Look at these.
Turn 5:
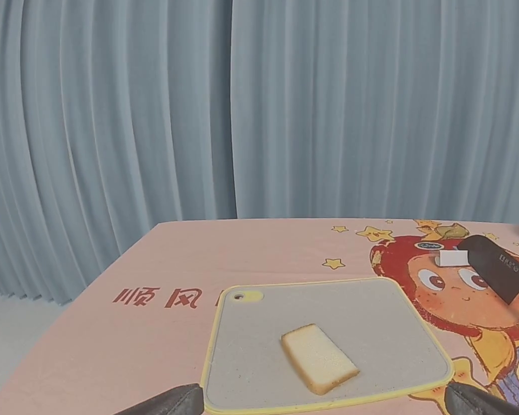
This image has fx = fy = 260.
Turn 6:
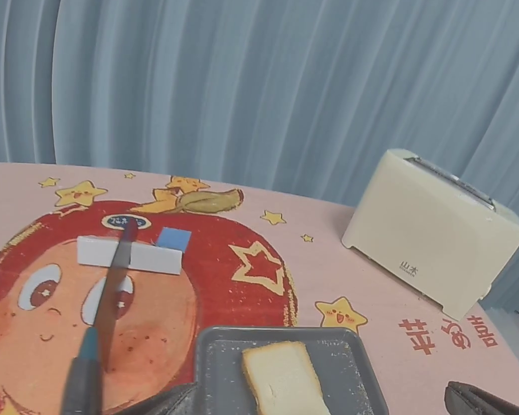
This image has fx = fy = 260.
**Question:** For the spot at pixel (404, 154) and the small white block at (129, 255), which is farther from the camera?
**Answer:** The spot at pixel (404, 154)

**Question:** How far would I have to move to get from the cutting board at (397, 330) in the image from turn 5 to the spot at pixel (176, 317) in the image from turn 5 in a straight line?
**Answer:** 281 mm

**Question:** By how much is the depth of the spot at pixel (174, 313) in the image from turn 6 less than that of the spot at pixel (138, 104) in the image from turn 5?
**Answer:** 903 mm

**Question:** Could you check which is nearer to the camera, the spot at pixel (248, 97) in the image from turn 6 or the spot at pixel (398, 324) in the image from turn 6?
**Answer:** The spot at pixel (398, 324) in the image from turn 6

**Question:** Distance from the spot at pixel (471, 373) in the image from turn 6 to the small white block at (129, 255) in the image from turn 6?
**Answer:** 418 mm

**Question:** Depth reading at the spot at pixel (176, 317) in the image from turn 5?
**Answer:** 327 mm

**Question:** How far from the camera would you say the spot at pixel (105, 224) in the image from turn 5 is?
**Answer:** 1366 mm

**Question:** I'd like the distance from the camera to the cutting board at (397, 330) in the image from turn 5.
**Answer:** 252 mm

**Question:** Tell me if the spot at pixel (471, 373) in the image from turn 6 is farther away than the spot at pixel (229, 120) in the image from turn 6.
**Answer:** No

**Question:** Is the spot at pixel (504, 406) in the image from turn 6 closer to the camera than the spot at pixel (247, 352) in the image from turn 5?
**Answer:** Yes

